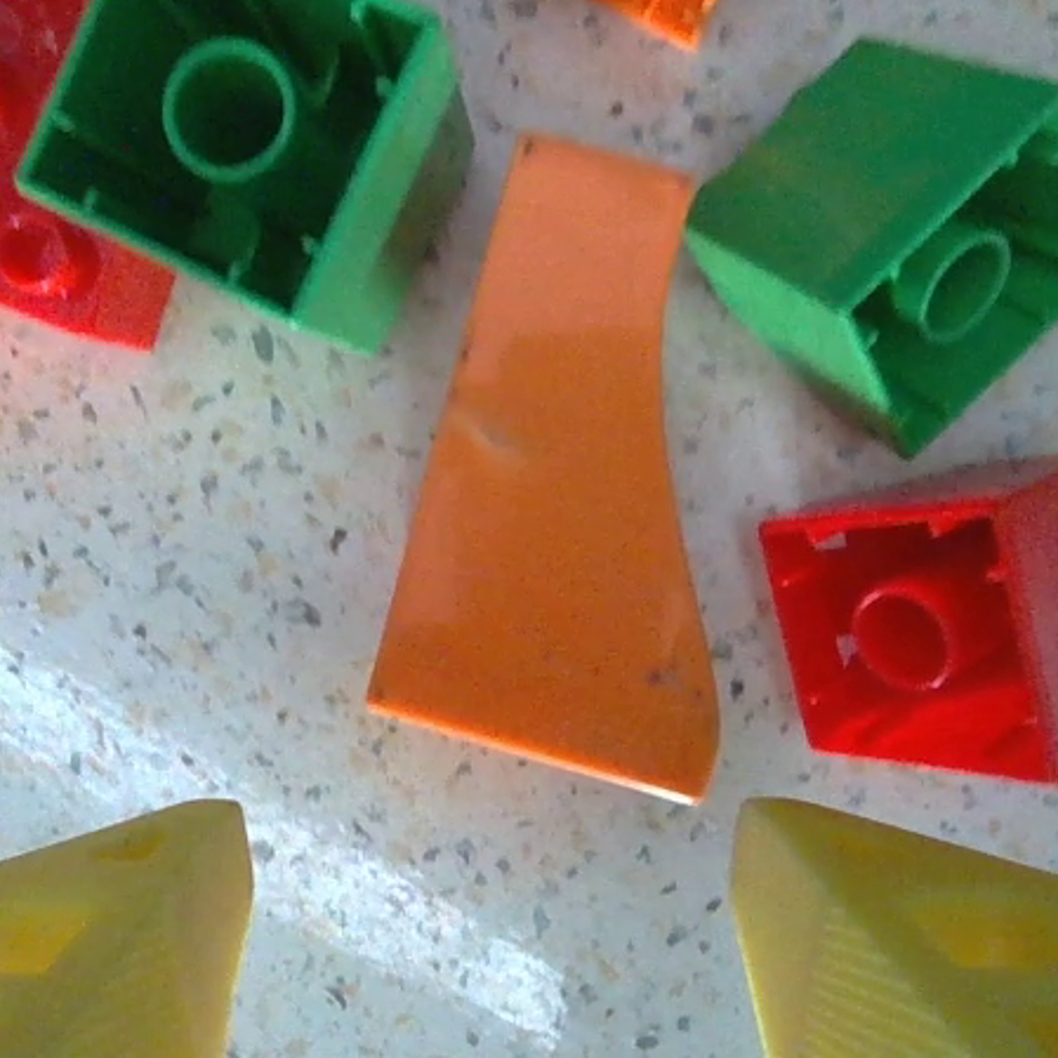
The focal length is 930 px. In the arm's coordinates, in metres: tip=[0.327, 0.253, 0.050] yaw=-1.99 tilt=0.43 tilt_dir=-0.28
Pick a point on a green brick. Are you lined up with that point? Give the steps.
Green brick: at (896, 234)
Where the gripper would land: (504, 734)
Offset right in the picture ≈ 0.042 m
Offset up in the picture ≈ 0.061 m
Picture right, in the arm's axes = (cos(yaw), sin(yaw)) = (cos(-1.99), sin(-1.99)) = (-0.407, -0.913)
Picture up, in the arm's axes = (-sin(yaw), cos(yaw)) = (0.913, -0.407)
Move = offset right × picture right + offset up × picture up = 0.042 × (-0.407, -0.913) + 0.061 × (0.913, -0.407) = (0.039, -0.063) m
Target = tip + move = (0.327, 0.253) + (0.039, -0.063) = (0.366, 0.190) m
Length of the move = √(0.039² + (-0.063)²) = 0.074 m
Lined up (within 0.02 m)? 0.074 ≥ 0.02, so no
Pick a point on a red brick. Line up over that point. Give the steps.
Red brick: at (967, 623)
Where the gripper would land: (504, 734)
Offset right in the picture ≈ 0.054 m
Offset up in the picture ≈ 0.020 m
Picture right, in the arm's axes = (cos(yaw), sin(yaw)) = (cos(-1.99), sin(-1.99)) = (-0.407, -0.913)
Picture up, in the arm's axes = (-sin(yaw), cos(yaw)) = (0.913, -0.407)
Move = offset right × picture right + offset up × picture up = 0.054 × (-0.407, -0.913) + 0.020 × (0.913, -0.407) = (-0.004, -0.057) m
Target = tip + move = (0.327, 0.253) + (-0.004, -0.057) = (0.323, 0.196) m
Length of the move = √((-0.004)² + (-0.057)²) = 0.057 m
Lined up before moving (within 0.02 m)? 0.057 ≥ 0.02, so no
